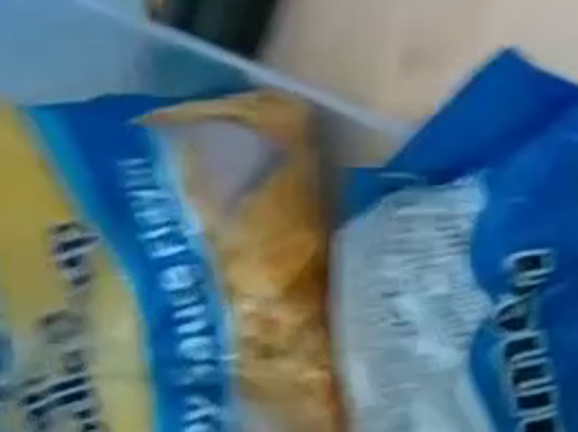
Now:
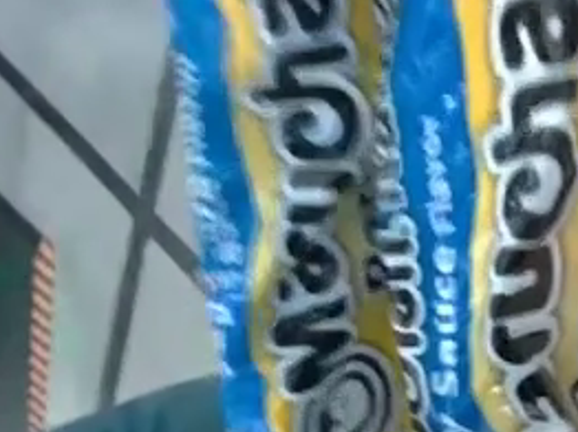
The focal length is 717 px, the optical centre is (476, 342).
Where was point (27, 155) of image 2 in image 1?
out of view
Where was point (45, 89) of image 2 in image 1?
out of view
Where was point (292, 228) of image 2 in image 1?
out of view
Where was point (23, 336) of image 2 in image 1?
out of view
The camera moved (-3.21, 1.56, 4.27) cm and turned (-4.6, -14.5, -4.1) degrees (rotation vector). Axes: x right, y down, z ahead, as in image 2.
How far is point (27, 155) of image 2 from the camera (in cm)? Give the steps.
In image 1: out of view, so can't triangulate
Estimated depth ≈ 197.9 cm
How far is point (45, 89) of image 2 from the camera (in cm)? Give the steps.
In image 1: out of view, so can't triangulate
Estimated depth ≈ 185.1 cm
